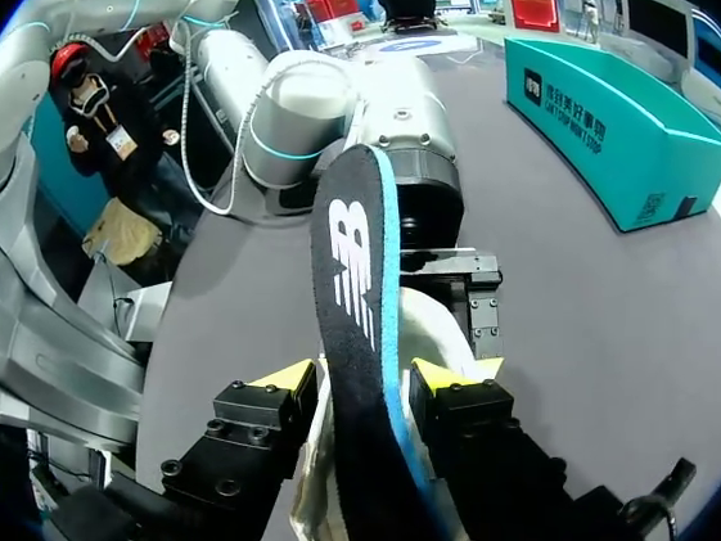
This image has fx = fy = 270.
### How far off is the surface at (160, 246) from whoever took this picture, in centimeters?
156.5

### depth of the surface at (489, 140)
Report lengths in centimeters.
34.8

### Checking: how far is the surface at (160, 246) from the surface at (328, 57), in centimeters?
195.6

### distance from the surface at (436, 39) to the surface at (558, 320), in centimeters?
638.9

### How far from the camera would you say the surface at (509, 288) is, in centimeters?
21.8

